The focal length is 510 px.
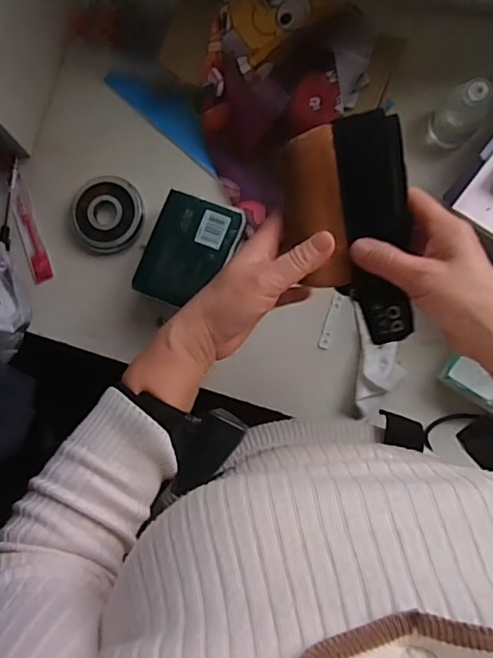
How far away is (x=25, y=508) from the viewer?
0.319 meters

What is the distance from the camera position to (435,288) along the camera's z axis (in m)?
0.367

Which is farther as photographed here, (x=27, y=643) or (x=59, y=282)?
(x=59, y=282)

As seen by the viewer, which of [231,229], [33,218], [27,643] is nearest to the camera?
[27,643]

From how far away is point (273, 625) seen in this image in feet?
0.647

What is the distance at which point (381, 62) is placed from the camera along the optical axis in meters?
0.583

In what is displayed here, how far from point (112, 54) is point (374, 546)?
0.616 meters

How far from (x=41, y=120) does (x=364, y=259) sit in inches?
17.75

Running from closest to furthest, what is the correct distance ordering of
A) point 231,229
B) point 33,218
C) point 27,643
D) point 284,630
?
point 284,630
point 27,643
point 231,229
point 33,218

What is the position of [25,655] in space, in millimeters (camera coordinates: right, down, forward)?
(-100, 147, 211)

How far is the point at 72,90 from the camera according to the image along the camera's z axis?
630mm

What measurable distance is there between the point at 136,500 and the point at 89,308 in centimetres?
31.3

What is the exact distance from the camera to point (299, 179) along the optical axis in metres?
0.389

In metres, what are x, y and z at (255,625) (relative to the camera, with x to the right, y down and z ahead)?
(0.003, 0.118, 0.197)

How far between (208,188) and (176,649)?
51.0 centimetres

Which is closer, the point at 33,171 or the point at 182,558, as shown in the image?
the point at 182,558

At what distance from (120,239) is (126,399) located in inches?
12.08

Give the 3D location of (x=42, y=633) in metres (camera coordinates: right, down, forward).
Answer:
(-0.098, 0.146, 0.226)

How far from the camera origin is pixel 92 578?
30.7 centimetres

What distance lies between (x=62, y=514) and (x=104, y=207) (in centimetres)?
39.6

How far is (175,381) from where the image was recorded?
36.9 centimetres

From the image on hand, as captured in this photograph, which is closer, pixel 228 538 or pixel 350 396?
pixel 228 538

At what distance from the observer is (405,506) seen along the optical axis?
0.838 feet
